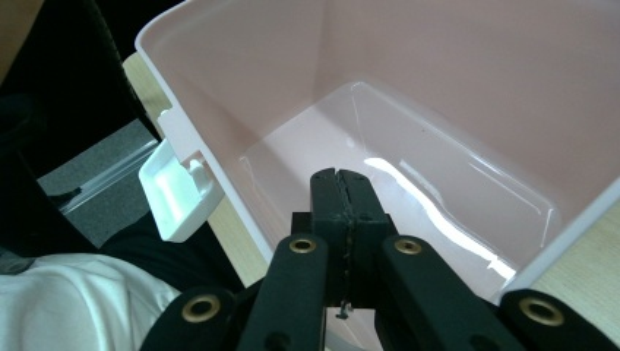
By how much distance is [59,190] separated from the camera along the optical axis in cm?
123.8

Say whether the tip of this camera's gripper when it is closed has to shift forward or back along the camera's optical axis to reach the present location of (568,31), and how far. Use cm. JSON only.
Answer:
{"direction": "forward", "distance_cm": 2.1}

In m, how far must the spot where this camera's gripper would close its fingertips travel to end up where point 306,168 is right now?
0.144

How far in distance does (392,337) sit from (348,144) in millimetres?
202

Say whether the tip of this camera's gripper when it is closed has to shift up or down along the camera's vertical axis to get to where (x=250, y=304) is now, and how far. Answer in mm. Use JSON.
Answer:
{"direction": "down", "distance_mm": 19}

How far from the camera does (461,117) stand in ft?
0.723

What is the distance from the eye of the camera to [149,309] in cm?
25.3

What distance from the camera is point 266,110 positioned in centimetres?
26.9

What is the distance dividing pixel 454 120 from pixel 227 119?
0.171 meters

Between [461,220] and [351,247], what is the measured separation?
152 millimetres

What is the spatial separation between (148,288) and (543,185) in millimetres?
310

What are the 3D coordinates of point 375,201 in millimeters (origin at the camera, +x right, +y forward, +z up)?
(18, 88, -7)

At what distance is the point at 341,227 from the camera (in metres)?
0.080

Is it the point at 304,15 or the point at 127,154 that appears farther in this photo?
the point at 127,154

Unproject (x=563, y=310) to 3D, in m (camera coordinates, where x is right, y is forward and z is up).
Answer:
(0.044, 0.055, -0.024)

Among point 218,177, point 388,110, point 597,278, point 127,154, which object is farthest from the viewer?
point 127,154

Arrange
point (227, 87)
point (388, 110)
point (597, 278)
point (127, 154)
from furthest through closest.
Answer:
point (127, 154) → point (388, 110) → point (227, 87) → point (597, 278)

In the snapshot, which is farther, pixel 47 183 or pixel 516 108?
pixel 47 183

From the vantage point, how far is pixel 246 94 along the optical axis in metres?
0.249

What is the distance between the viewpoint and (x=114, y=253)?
34.1cm

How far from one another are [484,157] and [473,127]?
0.078 ft

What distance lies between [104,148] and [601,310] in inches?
60.90

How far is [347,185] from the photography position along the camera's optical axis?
9.9 centimetres

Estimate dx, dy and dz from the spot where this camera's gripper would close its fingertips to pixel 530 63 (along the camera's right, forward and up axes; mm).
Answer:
(99, 42, 61)

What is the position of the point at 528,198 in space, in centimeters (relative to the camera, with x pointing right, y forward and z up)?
(14.0, 20.1, -1.5)

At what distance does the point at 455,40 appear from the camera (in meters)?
0.185

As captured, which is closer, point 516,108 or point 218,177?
point 218,177
